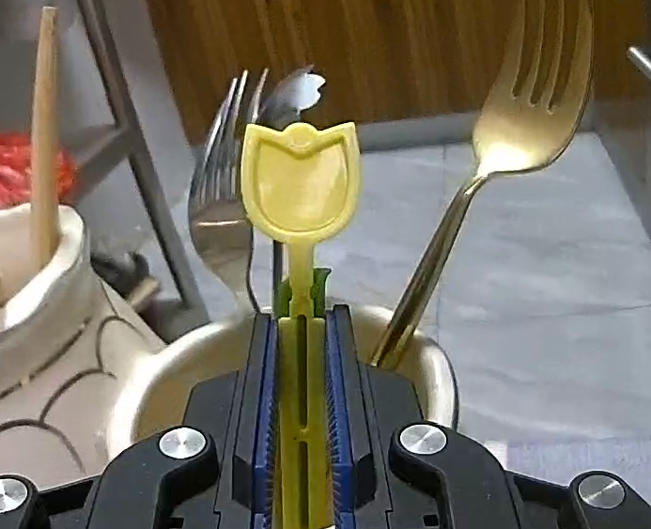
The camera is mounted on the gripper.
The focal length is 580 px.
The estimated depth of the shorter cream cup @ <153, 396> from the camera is fourteen centimetres.
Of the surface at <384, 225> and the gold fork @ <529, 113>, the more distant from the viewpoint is the surface at <384, 225>.
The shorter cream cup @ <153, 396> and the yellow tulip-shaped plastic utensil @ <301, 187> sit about six centimetres from each other.
